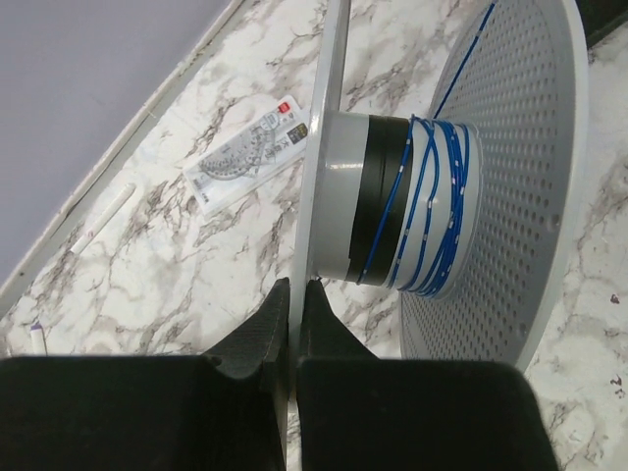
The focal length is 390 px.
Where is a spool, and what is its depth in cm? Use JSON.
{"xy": [383, 181], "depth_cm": 15.2}
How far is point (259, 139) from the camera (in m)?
0.490
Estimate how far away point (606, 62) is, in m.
0.416
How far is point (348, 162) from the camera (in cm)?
15.4
